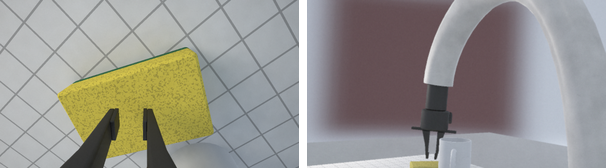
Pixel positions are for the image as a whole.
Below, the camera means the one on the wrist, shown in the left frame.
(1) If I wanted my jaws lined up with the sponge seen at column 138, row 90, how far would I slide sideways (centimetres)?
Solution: right by 0.5 cm
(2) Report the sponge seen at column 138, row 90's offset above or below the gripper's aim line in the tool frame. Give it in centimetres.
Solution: up by 1.4 cm
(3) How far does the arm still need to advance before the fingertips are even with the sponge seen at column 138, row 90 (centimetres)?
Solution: 1.1 cm
